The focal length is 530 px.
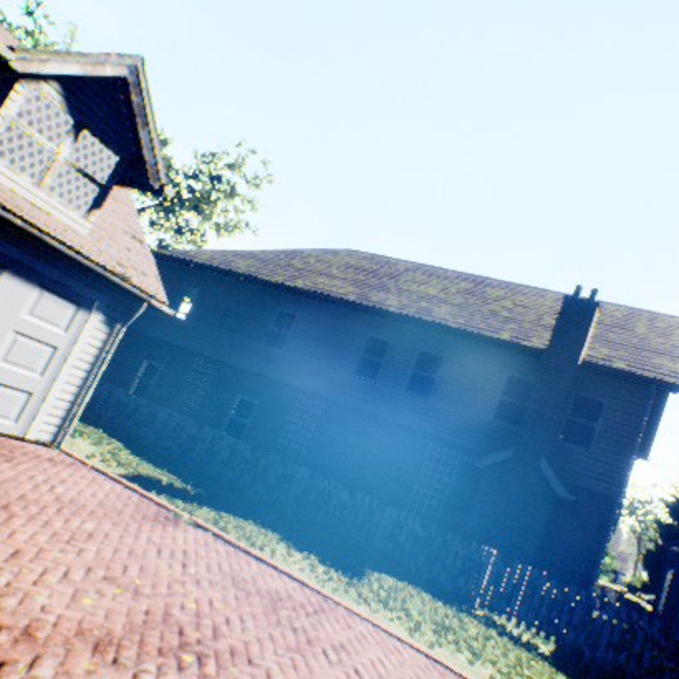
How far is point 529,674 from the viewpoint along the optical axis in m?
7.83

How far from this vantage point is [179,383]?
69.5 ft

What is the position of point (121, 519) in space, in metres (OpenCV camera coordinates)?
(-3.08, 2.64, 8.00)

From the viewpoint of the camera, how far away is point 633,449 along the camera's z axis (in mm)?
13167

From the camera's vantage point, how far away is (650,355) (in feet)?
49.3

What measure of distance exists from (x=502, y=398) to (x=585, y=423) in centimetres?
247

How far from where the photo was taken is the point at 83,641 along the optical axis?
425 centimetres

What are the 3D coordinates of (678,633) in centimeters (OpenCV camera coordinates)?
(656, 570, 916)

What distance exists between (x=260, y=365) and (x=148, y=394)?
5.03 m

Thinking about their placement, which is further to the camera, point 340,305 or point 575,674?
point 340,305

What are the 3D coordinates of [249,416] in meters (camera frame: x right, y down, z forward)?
(-3.12, 2.87, 19.64)

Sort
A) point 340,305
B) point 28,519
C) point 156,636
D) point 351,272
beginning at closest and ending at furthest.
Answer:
point 156,636, point 28,519, point 340,305, point 351,272

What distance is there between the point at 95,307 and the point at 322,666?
832 centimetres

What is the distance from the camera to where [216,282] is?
73.5 ft

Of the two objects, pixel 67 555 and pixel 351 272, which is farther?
pixel 351 272

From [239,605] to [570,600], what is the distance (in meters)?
7.49

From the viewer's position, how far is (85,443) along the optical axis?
40.3 ft

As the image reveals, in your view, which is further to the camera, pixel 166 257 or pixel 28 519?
pixel 166 257

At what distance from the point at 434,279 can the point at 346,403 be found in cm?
752

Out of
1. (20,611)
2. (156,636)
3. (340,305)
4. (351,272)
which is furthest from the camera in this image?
(351,272)

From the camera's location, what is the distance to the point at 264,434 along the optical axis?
734 inches

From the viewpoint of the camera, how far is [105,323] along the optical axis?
37.2ft

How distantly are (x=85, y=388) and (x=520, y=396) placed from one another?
11.5 meters
